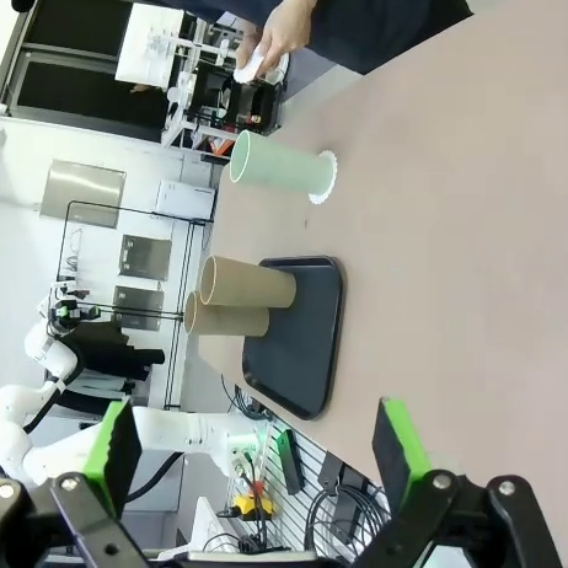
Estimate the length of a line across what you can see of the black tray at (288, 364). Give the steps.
Physical span ≈ 26.5 cm
Edge pixels: (282, 404), (304, 257)
Span in the image = √((304 - 282)² + (404 - 257)²) = 149 px
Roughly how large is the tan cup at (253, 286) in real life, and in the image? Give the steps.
Physical span ≈ 16.9 cm
Edge pixels: (201, 279), (294, 292)
Span in the image = √((294 - 201)² + (292 - 279)²) = 94 px
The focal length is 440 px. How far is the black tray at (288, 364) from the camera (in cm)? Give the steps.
Depth = focal length × physical span / span in the image = 440 × 26.5 / 149 = 78.3 cm
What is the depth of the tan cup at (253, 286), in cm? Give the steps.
Depth = focal length × physical span / span in the image = 440 × 16.9 / 94 = 79.1 cm
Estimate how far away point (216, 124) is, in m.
3.264
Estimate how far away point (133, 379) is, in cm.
447.4
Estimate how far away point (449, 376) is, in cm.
43.2
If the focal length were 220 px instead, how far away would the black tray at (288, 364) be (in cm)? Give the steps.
Depth = focal length × physical span / span in the image = 220 × 26.5 / 149 = 39.1 cm
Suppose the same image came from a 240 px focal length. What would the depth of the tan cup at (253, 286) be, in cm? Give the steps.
Depth = focal length × physical span / span in the image = 240 × 16.9 / 94 = 43.1 cm
